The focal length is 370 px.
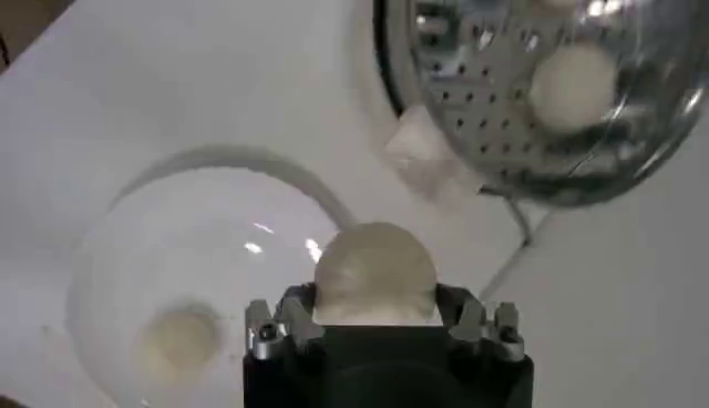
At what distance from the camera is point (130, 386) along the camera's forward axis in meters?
0.42

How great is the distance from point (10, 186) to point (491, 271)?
1.929ft

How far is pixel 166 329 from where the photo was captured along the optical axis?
1.386 ft

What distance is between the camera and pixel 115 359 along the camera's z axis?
0.41m

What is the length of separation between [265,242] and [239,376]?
17.8 centimetres

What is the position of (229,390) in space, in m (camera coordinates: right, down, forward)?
(-0.163, 0.227, 0.461)

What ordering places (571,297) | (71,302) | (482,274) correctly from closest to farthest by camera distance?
1. (71,302)
2. (571,297)
3. (482,274)

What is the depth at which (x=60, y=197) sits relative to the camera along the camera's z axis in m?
0.37

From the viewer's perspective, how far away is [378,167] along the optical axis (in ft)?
1.54

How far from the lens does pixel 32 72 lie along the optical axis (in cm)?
34.8

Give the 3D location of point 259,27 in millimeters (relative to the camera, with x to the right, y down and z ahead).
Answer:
(-109, -202, 402)

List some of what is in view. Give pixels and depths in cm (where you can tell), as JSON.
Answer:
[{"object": "plate", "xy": [145, 255], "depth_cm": 40.2}, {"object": "held bun", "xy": [373, 272]}]

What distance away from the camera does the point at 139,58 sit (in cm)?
37.2

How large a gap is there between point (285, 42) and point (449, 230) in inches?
12.58

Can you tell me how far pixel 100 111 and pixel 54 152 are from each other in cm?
6.0

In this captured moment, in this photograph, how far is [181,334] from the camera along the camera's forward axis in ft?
1.40

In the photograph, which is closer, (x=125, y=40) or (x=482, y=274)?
(x=125, y=40)
